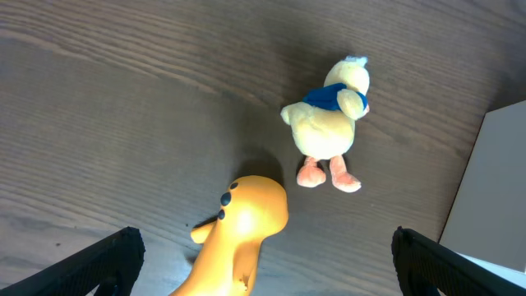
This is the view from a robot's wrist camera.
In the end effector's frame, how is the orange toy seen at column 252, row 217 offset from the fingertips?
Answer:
0.011 m to the left, 0.091 m down, 0.119 m forward
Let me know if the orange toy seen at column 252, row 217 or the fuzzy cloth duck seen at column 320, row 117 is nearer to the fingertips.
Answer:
the orange toy
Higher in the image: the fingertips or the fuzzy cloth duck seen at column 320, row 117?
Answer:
the fuzzy cloth duck seen at column 320, row 117
